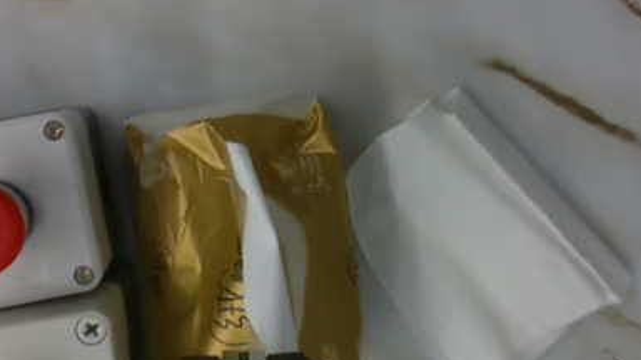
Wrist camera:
Operator: How wide is the white napkin at (494, 269) from the gripper's point of view?
Robot: 9.3 cm
Operator: length the white napkin at (494, 269) please
Robot: 13.5 cm
Operator: Compute the depth of the gold packet in camera coordinates.
Robot: 31.8 cm
